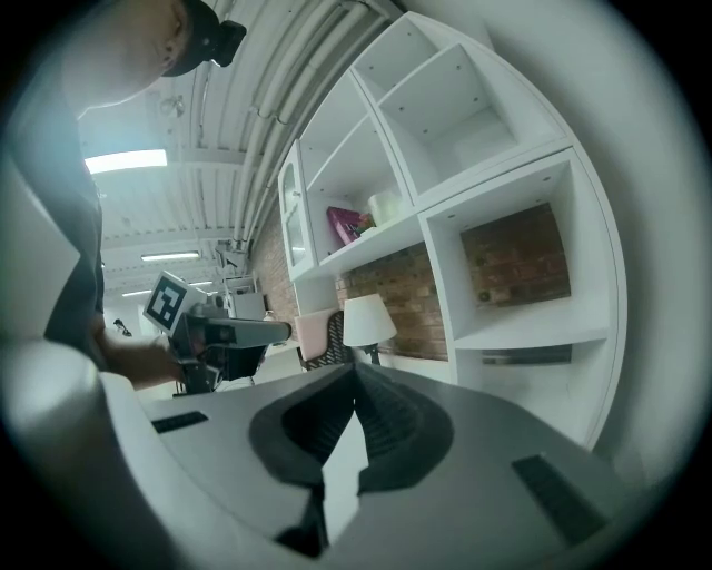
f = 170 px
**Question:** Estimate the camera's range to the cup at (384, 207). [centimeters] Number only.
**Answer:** 41.9

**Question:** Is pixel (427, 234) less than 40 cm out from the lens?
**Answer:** Yes.

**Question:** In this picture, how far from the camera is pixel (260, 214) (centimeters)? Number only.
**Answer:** 211.4

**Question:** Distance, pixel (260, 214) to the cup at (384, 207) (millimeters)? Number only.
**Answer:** 2349

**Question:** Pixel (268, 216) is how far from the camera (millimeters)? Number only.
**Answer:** 2143

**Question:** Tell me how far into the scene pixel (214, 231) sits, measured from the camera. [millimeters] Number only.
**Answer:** 2582

